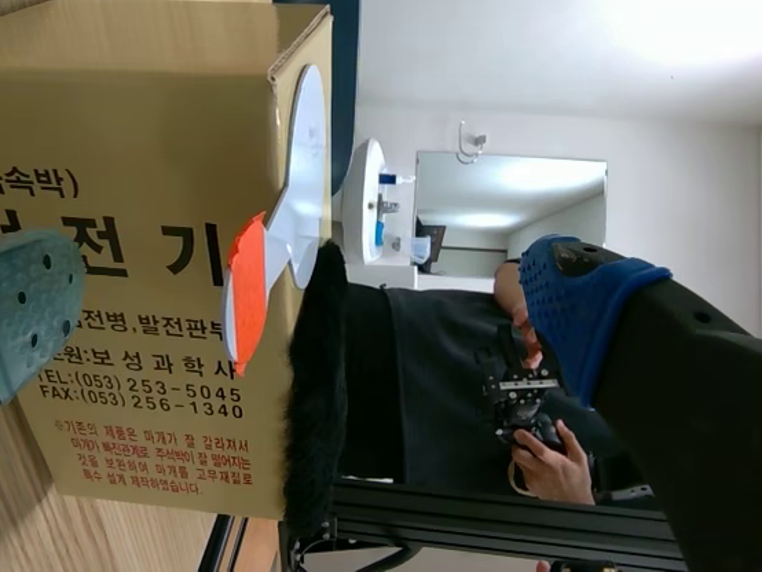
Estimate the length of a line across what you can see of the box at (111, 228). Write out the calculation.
True span ~ 19.1 cm
Endpoints: (103, 498), (119, 1)
Span in the image = sqrt((119 - 103)**2 + (498 - 1)**2) = 497 px
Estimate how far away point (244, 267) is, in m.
0.100
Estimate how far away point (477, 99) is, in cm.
251.4
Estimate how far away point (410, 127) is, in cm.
266.7
